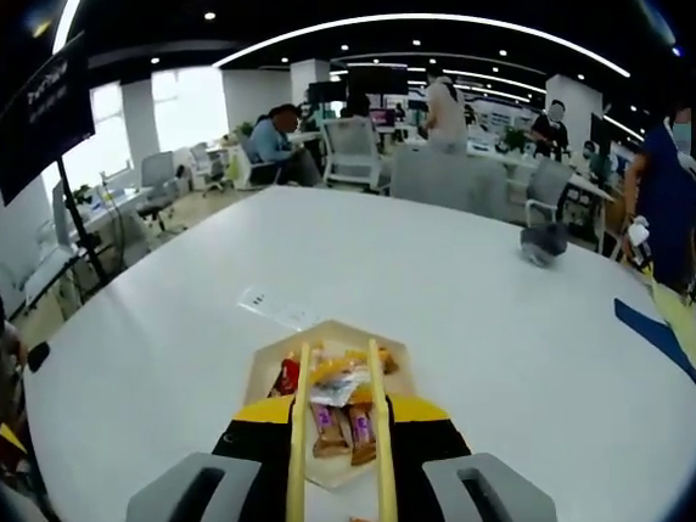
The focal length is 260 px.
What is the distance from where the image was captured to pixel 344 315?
0.403 metres

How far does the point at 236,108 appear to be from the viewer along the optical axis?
458.5 cm

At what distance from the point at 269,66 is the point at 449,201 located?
6483 mm

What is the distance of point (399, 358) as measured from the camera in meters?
0.304

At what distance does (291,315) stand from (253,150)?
2.183 metres

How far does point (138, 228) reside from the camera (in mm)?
1780

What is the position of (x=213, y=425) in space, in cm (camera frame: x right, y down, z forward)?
(-16.5, 19.9, 23.6)

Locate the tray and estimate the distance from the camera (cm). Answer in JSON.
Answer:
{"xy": [265, 364], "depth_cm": 29.9}

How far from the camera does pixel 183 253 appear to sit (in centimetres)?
59.8

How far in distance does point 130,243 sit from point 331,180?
1.973 metres

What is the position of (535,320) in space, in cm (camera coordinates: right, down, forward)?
(33.8, 10.1, 36.3)

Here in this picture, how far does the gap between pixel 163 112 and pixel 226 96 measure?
1.494m

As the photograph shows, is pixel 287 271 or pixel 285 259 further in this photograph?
pixel 285 259

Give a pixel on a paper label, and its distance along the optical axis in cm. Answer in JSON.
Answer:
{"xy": [265, 302], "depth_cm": 43.1}

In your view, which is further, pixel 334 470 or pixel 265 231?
pixel 265 231

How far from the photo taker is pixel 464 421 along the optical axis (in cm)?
23.9

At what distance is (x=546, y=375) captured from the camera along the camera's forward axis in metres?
0.269

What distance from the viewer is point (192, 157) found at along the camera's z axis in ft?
12.071

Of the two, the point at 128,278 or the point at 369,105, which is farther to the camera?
the point at 369,105
